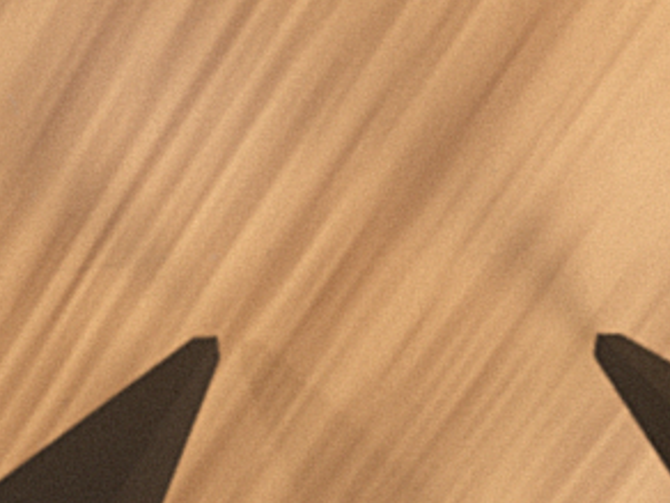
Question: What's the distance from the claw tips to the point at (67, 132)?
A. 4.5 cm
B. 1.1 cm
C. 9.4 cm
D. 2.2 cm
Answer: C

